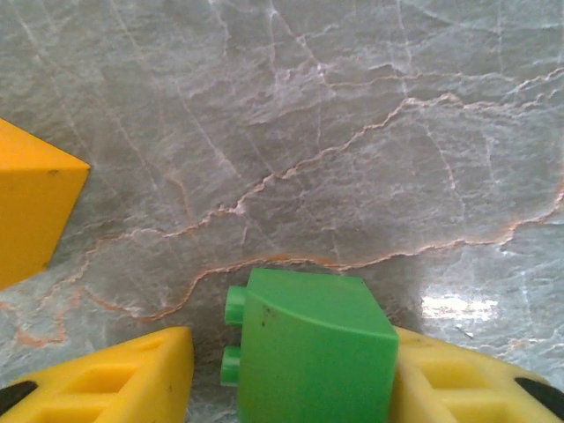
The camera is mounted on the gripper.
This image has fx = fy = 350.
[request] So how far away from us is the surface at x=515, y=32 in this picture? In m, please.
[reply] 0.081
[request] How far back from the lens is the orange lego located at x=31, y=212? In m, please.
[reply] 0.076
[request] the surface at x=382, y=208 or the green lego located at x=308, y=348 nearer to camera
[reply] green lego located at x=308, y=348
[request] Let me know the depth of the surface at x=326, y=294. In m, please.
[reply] 0.077
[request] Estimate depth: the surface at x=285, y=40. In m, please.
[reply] 0.082
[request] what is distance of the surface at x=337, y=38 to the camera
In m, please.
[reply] 0.082
